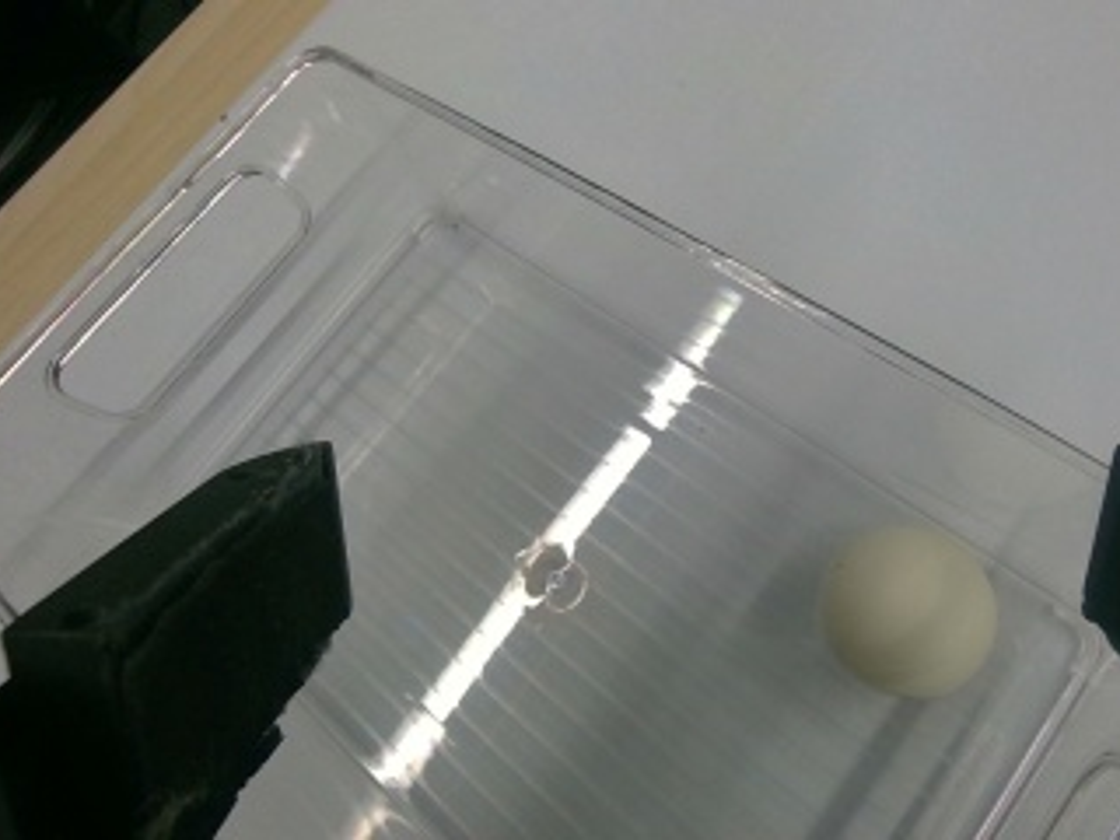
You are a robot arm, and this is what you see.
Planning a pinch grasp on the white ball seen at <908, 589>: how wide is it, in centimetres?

3.9 centimetres

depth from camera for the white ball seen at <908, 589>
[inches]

6.6 inches

